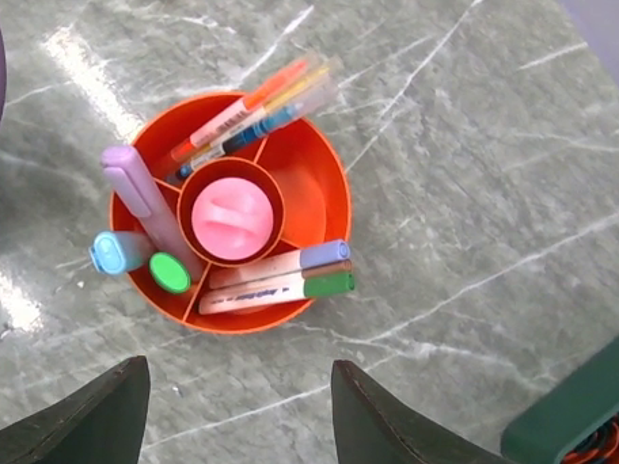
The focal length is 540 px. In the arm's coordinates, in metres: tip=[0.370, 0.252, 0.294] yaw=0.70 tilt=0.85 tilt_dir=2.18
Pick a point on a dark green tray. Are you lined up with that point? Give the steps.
Dark green tray: pixel (618, 380)
Spot straight below the gripper: (222, 322)
Offset right in the image ≈ 0.299 m
Offset up in the image ≈ -0.050 m
Image right, in the arm's axes = (cos(yaw), sin(yaw)) = (cos(0.70), sin(0.70)) = (0.765, 0.644)
Image up, in the arm's axes = (-sin(yaw), cos(yaw)) = (-0.644, 0.765)
Move = offset right × image right + offset up × image up = 0.299 × (0.765, 0.644) + (-0.050) × (-0.644, 0.765) = (0.261, 0.154) m
New position = tip + move = (0.370, 0.252) + (0.261, 0.154) = (0.631, 0.406) m
Distance to move = √(0.261² + 0.154²) = 0.303 m
Lined up (within 0.02 m)? 0.303 ≥ 0.02, so no
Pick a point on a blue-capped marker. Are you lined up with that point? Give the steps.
Blue-capped marker: pixel (117, 253)
Spot straight below the gripper: (222, 322)
Offset right in the image ≈ -0.056 m
Offset up in the image ≈ 0.041 m
Image right, in the arm's axes = (cos(yaw), sin(yaw)) = (cos(0.70), sin(0.70)) = (0.765, 0.644)
Image up, in the arm's axes = (-sin(yaw), cos(yaw)) = (-0.644, 0.765)
Move = offset right × image right + offset up × image up = -0.056 × (0.765, 0.644) + 0.041 × (-0.644, 0.765) = (-0.069, -0.005) m
New position = tip + move = (0.370, 0.252) + (-0.069, -0.005) = (0.301, 0.247) m
Distance to move = √((-0.069)² + (-0.005)²) = 0.069 m
Lined up (within 0.02 m)? 0.069 ≥ 0.02, so no
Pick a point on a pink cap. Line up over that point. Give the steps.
Pink cap: pixel (232, 212)
Spot straight below the gripper: (222, 322)
Offset right in the image ≈ 0.003 m
Offset up in the image ≈ 0.060 m
Image right, in the arm's axes = (cos(yaw), sin(yaw)) = (cos(0.70), sin(0.70)) = (0.765, 0.644)
Image up, in the arm's axes = (-sin(yaw), cos(yaw)) = (-0.644, 0.765)
Move = offset right × image right + offset up × image up = 0.003 × (0.765, 0.644) + 0.060 × (-0.644, 0.765) = (-0.036, 0.048) m
New position = tip + move = (0.370, 0.252) + (-0.036, 0.048) = (0.334, 0.300) m
Distance to move = √((-0.036)² + 0.048²) = 0.060 m
Lined up already (within 0.02 m)? 0.060 ≥ 0.02, so no
